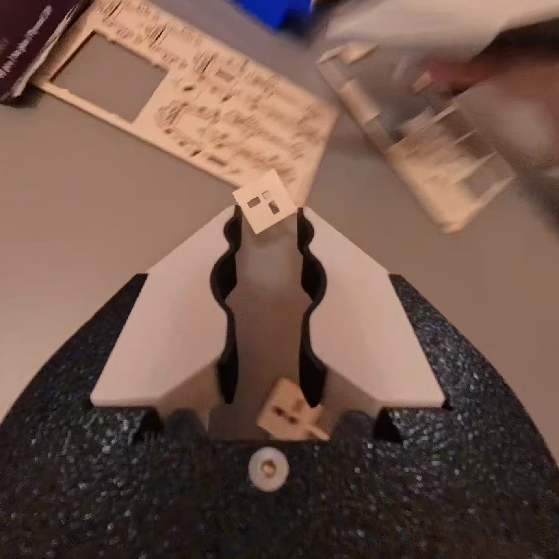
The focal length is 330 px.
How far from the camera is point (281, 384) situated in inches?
7.03

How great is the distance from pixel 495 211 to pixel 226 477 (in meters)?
0.295

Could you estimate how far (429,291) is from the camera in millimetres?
227

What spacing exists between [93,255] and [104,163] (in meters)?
0.052

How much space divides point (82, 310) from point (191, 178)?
3.51 inches

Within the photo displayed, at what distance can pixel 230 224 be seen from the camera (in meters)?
0.120

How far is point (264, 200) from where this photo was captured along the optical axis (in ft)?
0.482

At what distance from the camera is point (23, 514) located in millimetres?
51

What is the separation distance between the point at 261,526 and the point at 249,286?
139mm

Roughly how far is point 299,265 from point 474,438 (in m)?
0.140

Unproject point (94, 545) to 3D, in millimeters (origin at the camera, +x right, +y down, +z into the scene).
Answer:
(-24, 34, 46)

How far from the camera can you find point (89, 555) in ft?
0.149

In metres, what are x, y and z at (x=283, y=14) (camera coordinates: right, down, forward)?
(0.003, -0.185, 0.207)

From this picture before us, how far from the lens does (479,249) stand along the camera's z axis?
0.252 meters

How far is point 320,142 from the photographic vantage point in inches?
8.53

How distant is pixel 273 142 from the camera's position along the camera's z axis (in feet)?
0.668

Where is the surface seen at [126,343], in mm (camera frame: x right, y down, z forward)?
(-35, 14, 75)
